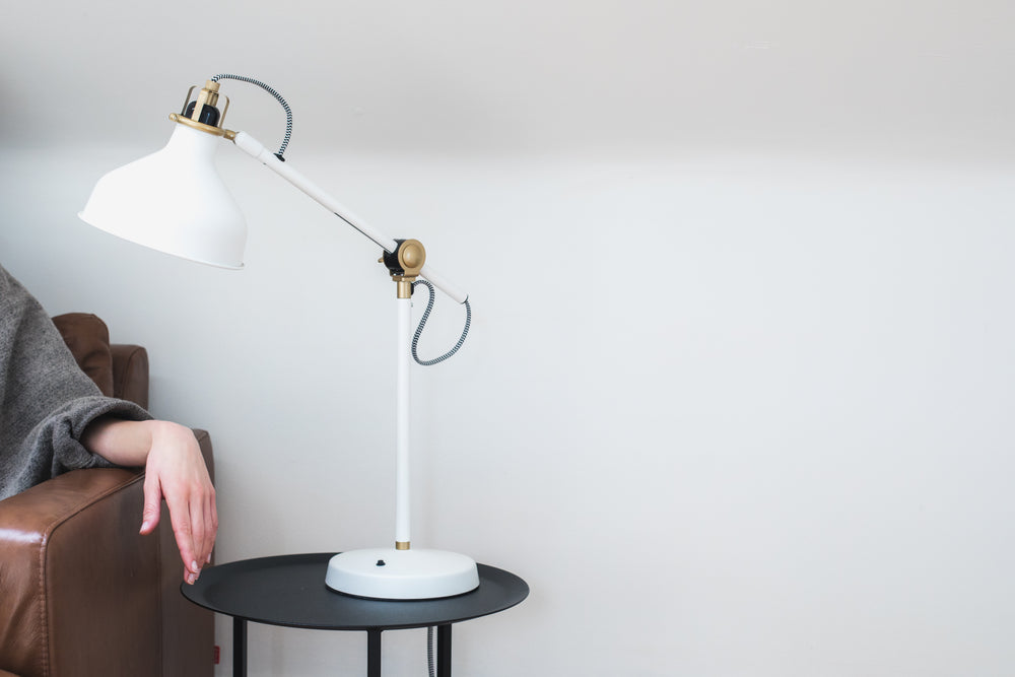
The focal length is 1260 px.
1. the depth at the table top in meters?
1.28
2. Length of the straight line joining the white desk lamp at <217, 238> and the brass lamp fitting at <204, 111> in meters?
0.12
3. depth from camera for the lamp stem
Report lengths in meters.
1.39
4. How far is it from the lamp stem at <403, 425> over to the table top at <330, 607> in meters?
0.22
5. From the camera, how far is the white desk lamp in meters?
1.11
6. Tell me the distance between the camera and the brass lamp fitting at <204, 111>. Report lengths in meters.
1.14
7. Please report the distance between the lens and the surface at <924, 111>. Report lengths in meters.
1.59
